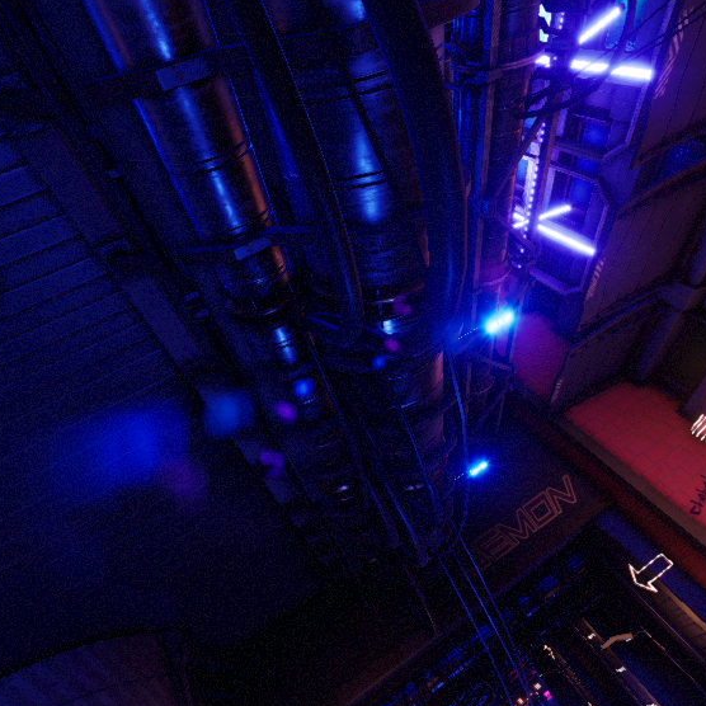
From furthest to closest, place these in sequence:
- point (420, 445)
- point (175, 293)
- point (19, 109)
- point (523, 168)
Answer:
point (523, 168) > point (420, 445) > point (175, 293) > point (19, 109)

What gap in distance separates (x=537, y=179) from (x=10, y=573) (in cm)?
1367

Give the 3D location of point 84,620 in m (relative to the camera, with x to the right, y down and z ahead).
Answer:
(-6.05, 6.02, 8.73)

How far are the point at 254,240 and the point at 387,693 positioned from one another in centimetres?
1910

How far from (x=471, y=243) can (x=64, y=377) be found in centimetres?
897

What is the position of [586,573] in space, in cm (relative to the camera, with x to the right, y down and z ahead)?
(1029, 979, 1767)

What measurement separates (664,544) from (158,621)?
16.7 m

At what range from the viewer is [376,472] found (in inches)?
257

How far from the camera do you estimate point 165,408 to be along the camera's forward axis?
21.6ft

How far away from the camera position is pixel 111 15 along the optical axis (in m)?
3.02

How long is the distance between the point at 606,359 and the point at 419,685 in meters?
14.8

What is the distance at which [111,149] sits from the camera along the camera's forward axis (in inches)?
99.5

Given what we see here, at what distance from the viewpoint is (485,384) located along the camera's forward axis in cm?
1503

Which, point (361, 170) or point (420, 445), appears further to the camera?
point (420, 445)

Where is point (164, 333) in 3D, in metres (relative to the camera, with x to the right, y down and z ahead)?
(-2.53, -0.25, 5.42)

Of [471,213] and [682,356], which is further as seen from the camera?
[682,356]

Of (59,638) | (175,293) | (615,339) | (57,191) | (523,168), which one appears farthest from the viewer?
(523,168)

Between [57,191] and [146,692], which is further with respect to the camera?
[146,692]

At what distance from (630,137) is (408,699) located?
2118cm

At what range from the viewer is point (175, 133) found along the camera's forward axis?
3.56m

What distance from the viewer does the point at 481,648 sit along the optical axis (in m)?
16.2

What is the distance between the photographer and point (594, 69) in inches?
500

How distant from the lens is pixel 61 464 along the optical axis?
6184 millimetres
